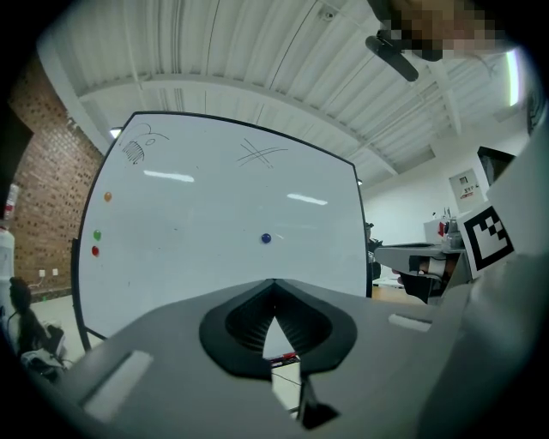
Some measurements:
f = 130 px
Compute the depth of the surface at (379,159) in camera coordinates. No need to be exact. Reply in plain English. The surface at (379,159) is at a depth of 222 centimetres.
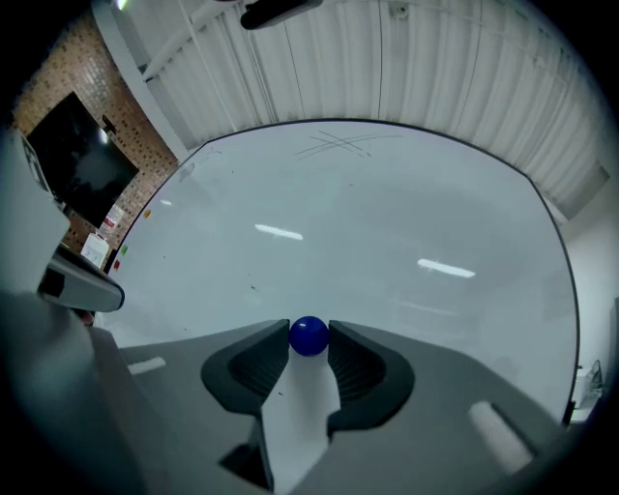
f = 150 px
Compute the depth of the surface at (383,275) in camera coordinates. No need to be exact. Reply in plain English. The surface at (383,275) is at a depth of 12 centimetres.
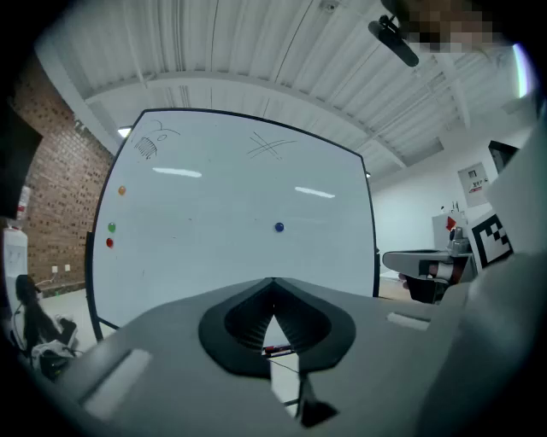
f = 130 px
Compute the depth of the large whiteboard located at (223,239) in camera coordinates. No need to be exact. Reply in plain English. The large whiteboard located at (223,239) is at a depth of 35 centimetres.
